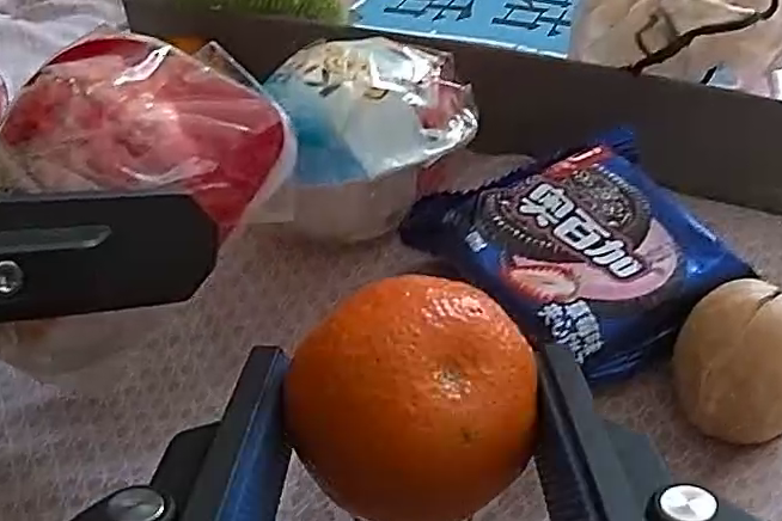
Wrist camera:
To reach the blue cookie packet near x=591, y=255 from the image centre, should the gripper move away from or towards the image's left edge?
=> away from
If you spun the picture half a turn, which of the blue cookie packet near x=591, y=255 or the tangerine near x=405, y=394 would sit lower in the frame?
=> the blue cookie packet
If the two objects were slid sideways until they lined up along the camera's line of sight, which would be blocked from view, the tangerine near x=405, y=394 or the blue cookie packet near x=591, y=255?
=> the blue cookie packet
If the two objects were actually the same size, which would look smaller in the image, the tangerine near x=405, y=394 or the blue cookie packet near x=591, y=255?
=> the blue cookie packet
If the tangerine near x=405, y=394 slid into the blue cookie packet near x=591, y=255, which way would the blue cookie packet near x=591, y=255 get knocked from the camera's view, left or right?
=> right
